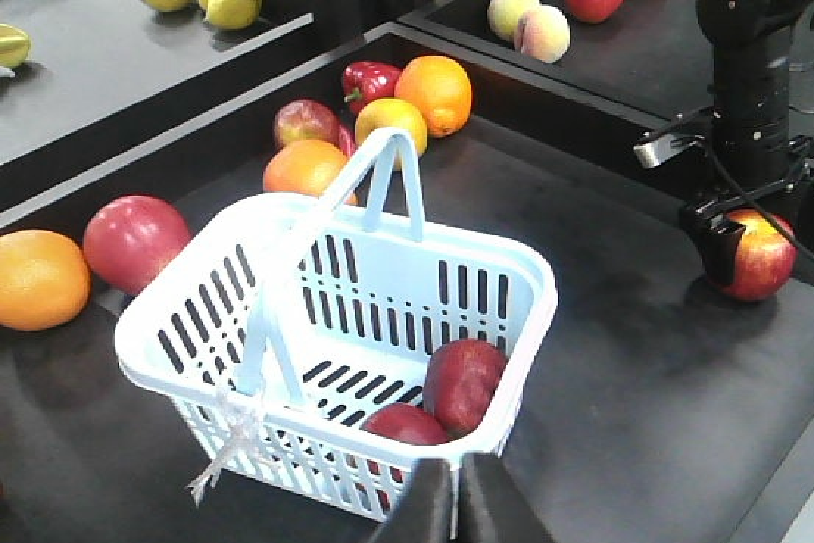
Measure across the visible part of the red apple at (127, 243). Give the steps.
True span ≈ 9.3 cm
Edges: (98, 274), (167, 202)
Span in pixels = √((167 - 98)² + (274 - 202)²) = 100 px
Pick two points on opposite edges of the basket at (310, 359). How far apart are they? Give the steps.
True span ≈ 26.6 cm
Edges: (190, 428), (515, 243)
Span in pixels = √((515 - 190)² + (428 - 243)²) = 374 px
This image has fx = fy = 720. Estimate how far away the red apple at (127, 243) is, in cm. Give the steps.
Depth = focal length · true span / span in pixels = 720 · 9.3 / 100 = 67.0 cm
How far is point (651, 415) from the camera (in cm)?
60.0
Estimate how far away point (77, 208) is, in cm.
74.8
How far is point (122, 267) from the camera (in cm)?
67.9
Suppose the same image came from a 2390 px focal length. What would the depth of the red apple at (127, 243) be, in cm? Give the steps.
Depth = focal length · true span / span in pixels = 2390 · 9.3 / 100 = 222.3 cm
